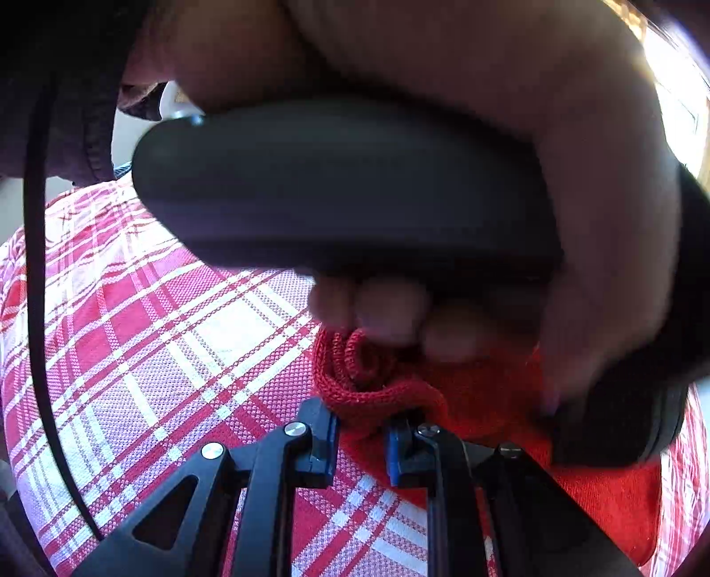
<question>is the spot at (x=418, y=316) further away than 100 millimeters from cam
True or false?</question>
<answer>False.</answer>
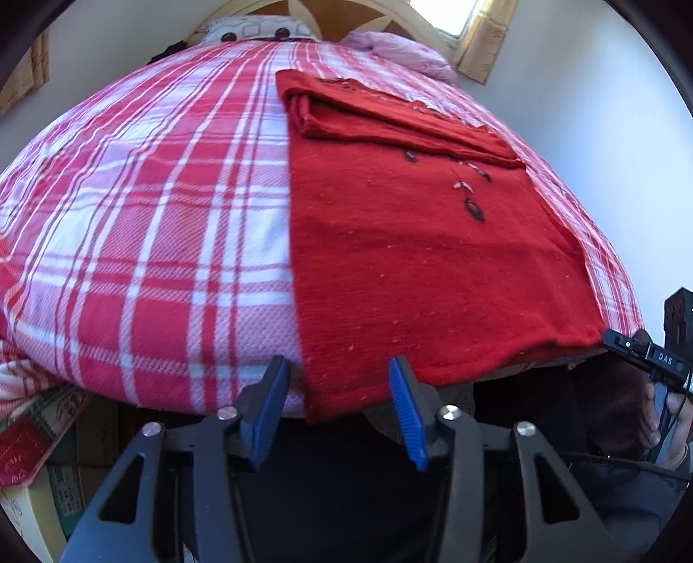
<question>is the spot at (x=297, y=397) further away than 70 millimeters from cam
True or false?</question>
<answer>True.</answer>
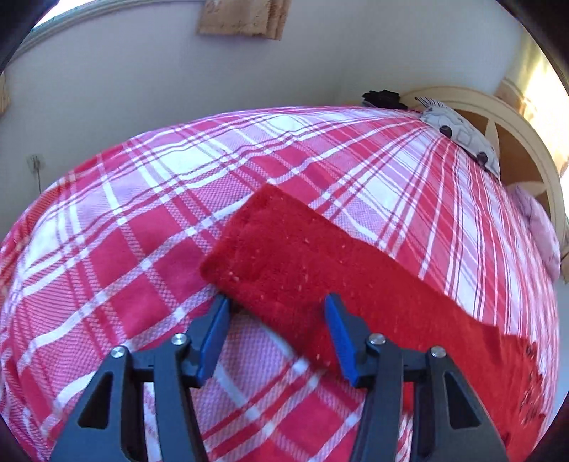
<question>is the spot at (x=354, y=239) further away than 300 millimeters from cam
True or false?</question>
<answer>False.</answer>
